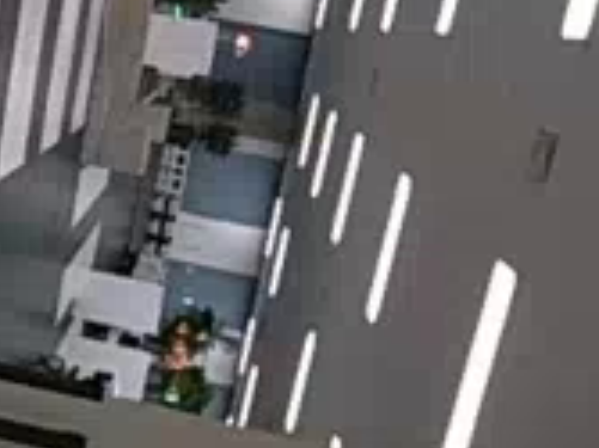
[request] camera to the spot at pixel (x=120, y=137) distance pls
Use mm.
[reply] About 6613 millimeters.
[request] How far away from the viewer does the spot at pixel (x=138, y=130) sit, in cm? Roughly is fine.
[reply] About 673 centimeters.
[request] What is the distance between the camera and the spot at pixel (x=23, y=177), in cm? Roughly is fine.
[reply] About 449 centimeters.
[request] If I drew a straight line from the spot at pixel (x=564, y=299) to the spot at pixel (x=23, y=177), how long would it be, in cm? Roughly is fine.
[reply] About 292 centimeters.
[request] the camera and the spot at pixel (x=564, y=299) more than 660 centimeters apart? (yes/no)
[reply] No.
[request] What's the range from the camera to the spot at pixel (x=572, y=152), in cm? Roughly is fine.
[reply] About 390 centimeters.
